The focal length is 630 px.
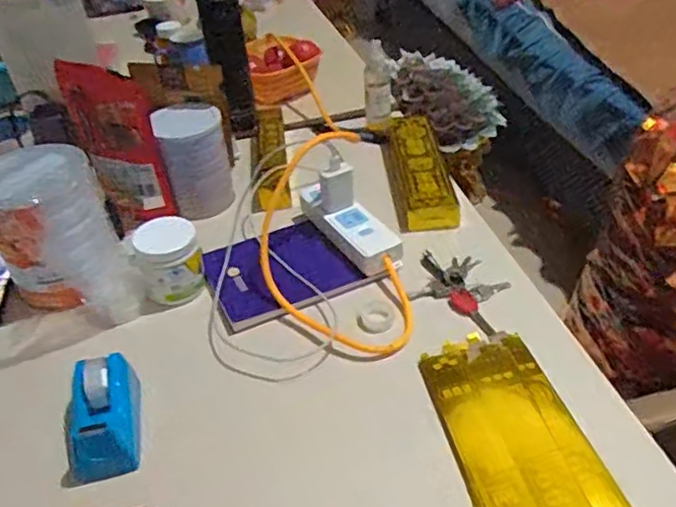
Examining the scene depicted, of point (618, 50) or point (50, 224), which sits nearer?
point (50, 224)

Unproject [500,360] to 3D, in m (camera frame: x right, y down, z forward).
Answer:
(0.163, 0.107, 0.632)

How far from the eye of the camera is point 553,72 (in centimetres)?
156.3

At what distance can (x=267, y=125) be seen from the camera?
1.042 metres

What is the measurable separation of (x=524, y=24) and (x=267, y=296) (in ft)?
3.998

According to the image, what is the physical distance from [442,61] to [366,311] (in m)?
1.148

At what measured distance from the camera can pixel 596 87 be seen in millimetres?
1523

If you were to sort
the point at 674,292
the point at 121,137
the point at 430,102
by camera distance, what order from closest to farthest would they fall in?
the point at 121,137, the point at 674,292, the point at 430,102

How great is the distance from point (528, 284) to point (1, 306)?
633mm

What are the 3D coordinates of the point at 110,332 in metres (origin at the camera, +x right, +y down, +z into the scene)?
(-0.264, 0.091, 0.723)

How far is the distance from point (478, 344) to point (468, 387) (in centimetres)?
6.0

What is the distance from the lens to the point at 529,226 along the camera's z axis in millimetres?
1658

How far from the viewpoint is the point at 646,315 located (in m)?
0.978

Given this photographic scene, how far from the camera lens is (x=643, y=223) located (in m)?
0.906

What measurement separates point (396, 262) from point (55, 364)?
0.410 meters

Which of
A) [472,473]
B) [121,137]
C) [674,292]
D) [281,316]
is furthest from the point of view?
[674,292]

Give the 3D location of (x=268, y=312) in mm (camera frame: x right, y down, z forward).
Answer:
(-81, 69, 723)

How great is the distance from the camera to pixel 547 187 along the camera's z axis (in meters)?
1.703

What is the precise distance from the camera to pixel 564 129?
1601 millimetres

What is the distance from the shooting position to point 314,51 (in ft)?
3.821

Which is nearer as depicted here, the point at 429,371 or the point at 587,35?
the point at 429,371

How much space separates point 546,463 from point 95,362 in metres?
0.427

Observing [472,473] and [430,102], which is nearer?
[472,473]
